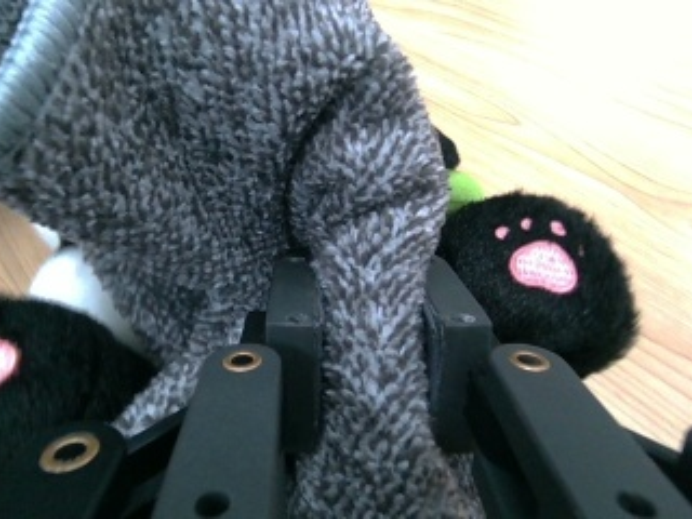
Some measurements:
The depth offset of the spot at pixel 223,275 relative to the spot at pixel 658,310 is -9.9 cm.
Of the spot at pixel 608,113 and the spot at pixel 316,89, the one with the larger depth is the spot at pixel 608,113.
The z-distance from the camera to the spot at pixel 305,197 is 8.7 cm.
